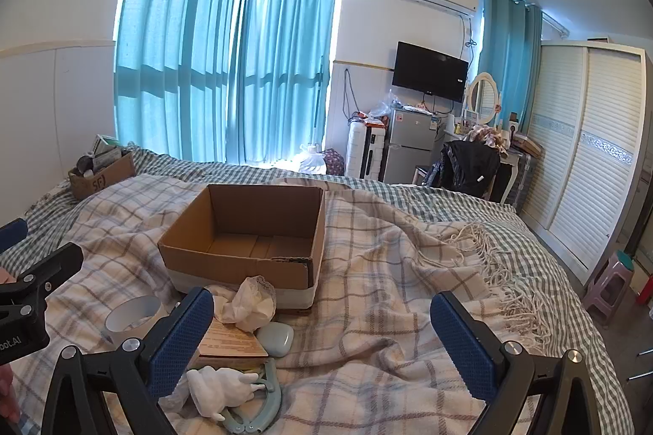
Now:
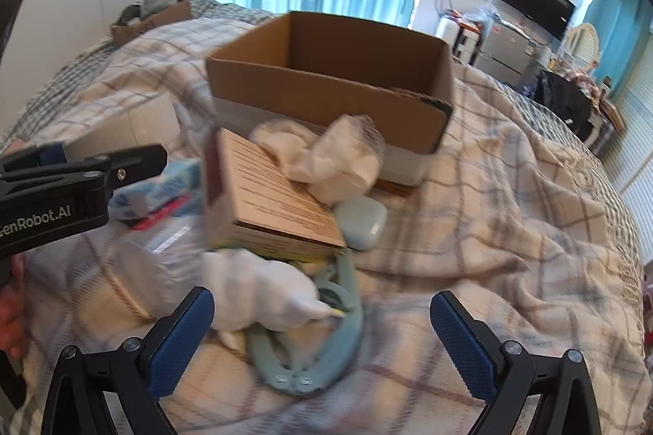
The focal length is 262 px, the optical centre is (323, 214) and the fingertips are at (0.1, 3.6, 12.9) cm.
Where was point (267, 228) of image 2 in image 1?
[215, 355]
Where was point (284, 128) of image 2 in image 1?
[213, 292]
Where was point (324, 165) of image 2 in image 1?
[240, 311]
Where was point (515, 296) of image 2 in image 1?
[385, 363]
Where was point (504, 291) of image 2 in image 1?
[378, 361]
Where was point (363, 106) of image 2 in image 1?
[256, 270]
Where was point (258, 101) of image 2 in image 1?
[195, 272]
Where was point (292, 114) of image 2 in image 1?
[218, 279]
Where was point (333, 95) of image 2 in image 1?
[239, 265]
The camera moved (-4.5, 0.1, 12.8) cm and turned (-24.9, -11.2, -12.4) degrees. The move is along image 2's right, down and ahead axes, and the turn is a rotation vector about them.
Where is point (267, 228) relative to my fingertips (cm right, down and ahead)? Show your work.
Match in image 1: (215, 355)
Lens distortion: too large to triangulate
Depth by eye ≈ 13.8 cm
Right of the camera = (x - centre x) × depth / focal length = (267 - 323) × 13.8 / 262 = -2.9 cm
Down from the camera = (y - centre y) × depth / focal length = (228 - 214) × 13.8 / 262 = 0.7 cm
From the fingertips = (right, down, depth) - fingertips = (-2.9, 0.7, 13.8) - (0.1, 3.6, 12.9) = (-3.0, -2.9, 0.9) cm
If I closed now, would that point be between the fingertips? no
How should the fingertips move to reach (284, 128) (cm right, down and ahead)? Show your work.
Match in image 1: (213, 292)
Lens distortion: too large to triangulate
Depth by eye ≈ 19.2 cm
Right of the camera ≈ -3.0 cm
Down from the camera ≈ -6.6 cm
From the fingertips = (right, down, depth) - fingertips = (-3.0, -6.6, 19.2) - (0.1, 3.6, 12.9) = (-3.1, -10.2, 6.3) cm
If I closed now, would that point be between the fingertips? no
